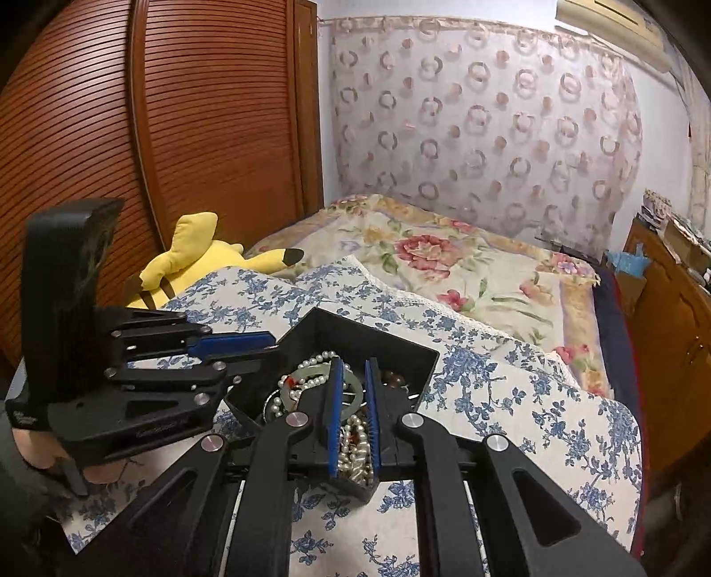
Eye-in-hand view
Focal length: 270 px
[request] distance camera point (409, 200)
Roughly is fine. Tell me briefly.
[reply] Its depth is about 200 centimetres.
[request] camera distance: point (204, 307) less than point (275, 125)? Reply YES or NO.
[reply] YES
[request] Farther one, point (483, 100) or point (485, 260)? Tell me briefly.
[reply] Point (483, 100) is the more distant one.
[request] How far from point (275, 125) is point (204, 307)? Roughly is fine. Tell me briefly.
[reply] 96 centimetres or so.
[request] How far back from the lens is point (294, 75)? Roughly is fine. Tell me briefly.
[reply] Close to 89 centimetres.
